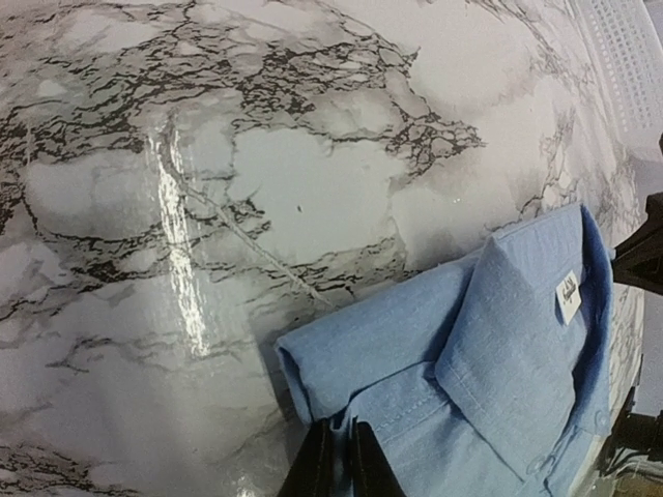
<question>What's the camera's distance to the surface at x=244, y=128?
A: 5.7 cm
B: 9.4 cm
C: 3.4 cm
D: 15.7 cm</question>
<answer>B</answer>
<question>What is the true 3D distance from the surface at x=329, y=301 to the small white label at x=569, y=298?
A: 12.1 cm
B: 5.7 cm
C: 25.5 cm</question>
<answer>A</answer>
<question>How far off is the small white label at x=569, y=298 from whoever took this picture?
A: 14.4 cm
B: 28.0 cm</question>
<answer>A</answer>
